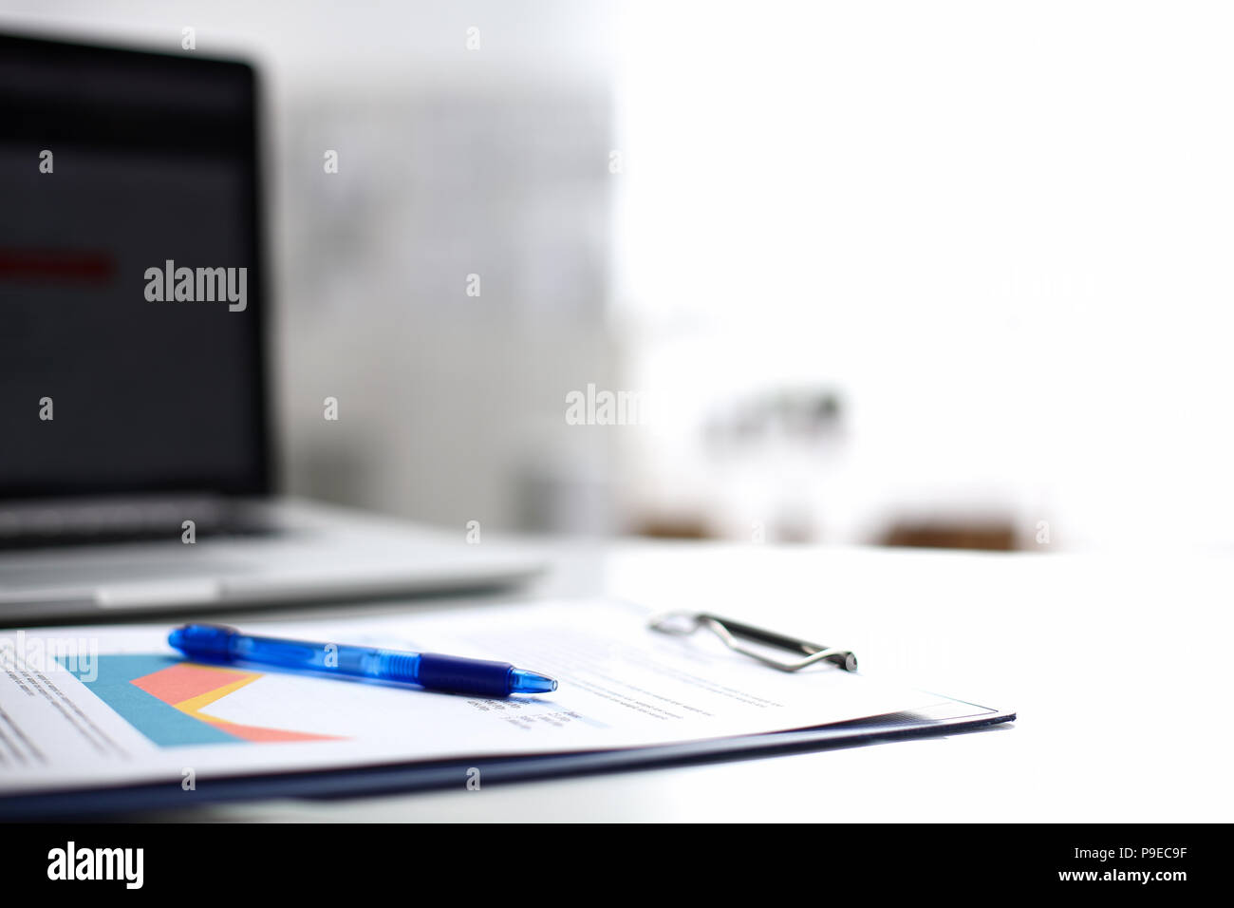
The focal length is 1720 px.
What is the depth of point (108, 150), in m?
0.842
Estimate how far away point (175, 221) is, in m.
0.861
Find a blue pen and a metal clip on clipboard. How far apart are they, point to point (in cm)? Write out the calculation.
Blue pen: at (359, 661), depth ≈ 54.7 cm
Metal clip on clipboard: at (759, 636), depth ≈ 59.3 cm
Difference across the image ≈ 13.1 cm
Depth difference = 59.3 − 54.7 = 4.6 cm
Distance = √(difference across the image² + depth difference²) = √(13.1² + 4.6²) = 13.9 cm
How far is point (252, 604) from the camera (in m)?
0.692
